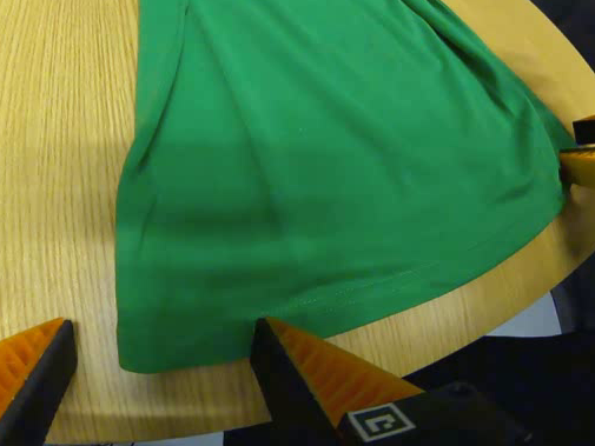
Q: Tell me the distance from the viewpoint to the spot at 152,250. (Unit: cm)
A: 13.0 centimetres
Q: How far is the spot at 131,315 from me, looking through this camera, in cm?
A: 12.0 centimetres
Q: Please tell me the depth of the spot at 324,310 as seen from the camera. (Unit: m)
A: 0.145 metres
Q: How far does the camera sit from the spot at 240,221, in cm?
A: 14.4 centimetres
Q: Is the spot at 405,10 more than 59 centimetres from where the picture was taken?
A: no
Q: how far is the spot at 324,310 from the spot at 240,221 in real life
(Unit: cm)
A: 5.1 centimetres
